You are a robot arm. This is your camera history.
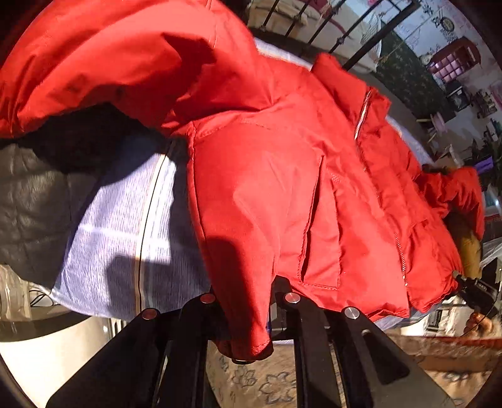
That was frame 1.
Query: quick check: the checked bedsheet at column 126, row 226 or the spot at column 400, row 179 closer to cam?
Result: the checked bedsheet at column 126, row 226
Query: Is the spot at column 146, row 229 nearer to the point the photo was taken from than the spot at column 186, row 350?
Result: no
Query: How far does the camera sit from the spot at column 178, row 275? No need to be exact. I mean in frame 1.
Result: ~8 in
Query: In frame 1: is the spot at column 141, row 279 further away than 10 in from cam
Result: no
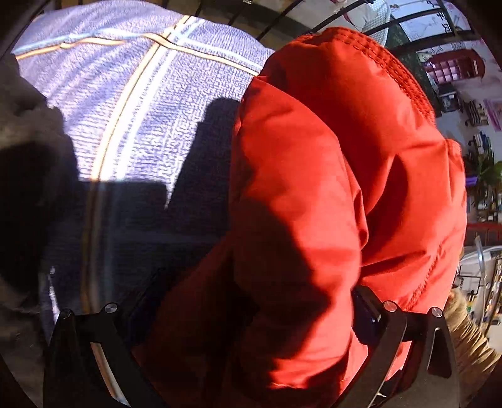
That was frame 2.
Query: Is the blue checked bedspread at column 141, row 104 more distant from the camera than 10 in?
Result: no
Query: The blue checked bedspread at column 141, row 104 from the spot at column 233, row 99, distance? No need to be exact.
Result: ~3 in
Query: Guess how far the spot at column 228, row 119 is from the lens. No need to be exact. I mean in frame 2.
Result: ~6 in
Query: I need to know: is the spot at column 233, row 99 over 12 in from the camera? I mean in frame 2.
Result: no
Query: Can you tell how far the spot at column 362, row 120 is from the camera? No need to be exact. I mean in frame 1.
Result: ~13 in
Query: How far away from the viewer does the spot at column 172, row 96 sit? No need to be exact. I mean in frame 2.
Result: ~5 in
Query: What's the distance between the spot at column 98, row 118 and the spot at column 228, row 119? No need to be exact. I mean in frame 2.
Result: ~4 in
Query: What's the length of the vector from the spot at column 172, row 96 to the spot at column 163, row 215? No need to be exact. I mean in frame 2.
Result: ~4 in
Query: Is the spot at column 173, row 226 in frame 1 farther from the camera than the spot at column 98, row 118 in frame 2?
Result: yes
